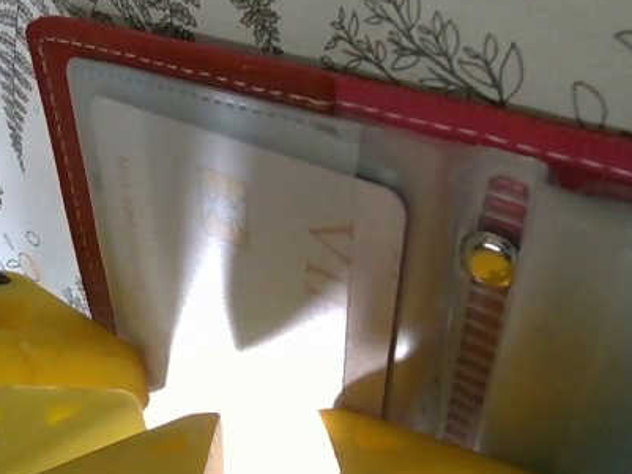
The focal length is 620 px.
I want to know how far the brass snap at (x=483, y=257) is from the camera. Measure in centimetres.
6.8 centimetres

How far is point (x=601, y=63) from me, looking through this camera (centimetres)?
5.7 centimetres

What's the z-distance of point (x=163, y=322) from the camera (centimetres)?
11.2 centimetres

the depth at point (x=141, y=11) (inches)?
3.5 inches

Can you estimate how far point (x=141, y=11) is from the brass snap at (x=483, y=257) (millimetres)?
61 millimetres

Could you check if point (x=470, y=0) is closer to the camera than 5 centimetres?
no

